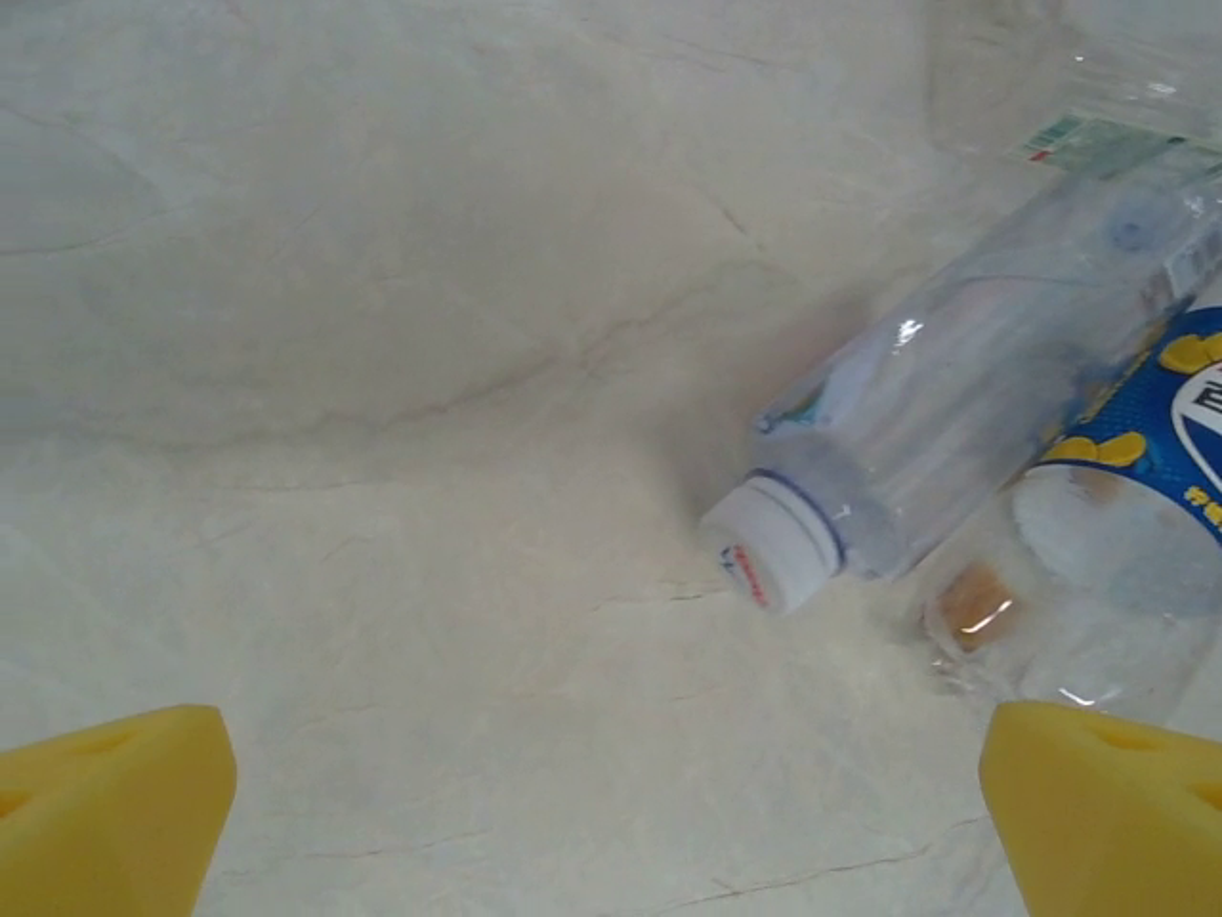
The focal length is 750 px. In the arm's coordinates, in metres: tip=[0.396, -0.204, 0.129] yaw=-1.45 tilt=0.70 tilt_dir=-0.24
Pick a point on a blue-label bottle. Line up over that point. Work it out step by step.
Blue-label bottle: pixel (1127, 507)
Going straight down, the gripper lands at: (485, 674)
Offset right in the picture ≈ 0.153 m
Offset up in the picture ≈ 0.040 m
Picture right, in the arm's axes = (cos(yaw), sin(yaw)) = (cos(-1.45), sin(-1.45)) = (0.121, -0.993)
Picture up, in the arm's axes = (-sin(yaw), cos(yaw)) = (0.993, 0.121)
Move = offset right × picture right + offset up × picture up = 0.153 × (0.121, -0.993) + 0.040 × (0.993, 0.121) = (0.058, -0.147) m
New position = tip + move = (0.396, -0.204) + (0.058, -0.147) = (0.454, -0.351) m
Length of the move = √(0.058² + (-0.147)²) = 0.158 m
Lined up already (within 0.02 m)? 0.158 ≥ 0.02, so no
